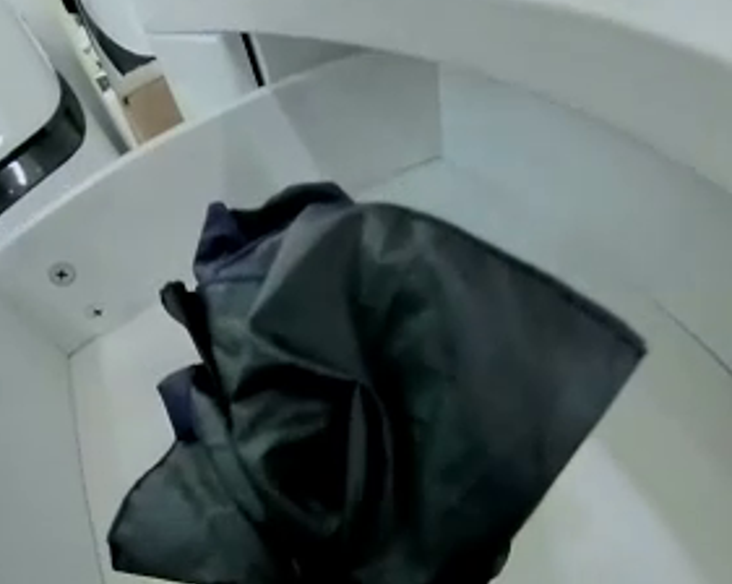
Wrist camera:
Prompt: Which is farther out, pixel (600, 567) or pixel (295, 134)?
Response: pixel (295, 134)

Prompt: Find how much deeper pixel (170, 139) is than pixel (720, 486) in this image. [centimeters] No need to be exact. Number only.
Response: 8

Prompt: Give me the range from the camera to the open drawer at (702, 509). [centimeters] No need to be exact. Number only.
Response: 12

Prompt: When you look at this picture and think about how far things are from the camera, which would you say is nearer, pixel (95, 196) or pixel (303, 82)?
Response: pixel (95, 196)

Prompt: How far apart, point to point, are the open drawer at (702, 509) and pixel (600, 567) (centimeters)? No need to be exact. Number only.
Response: 6

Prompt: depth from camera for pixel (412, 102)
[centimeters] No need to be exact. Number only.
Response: 27

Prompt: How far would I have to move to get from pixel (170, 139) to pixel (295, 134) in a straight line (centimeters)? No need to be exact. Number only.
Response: 7

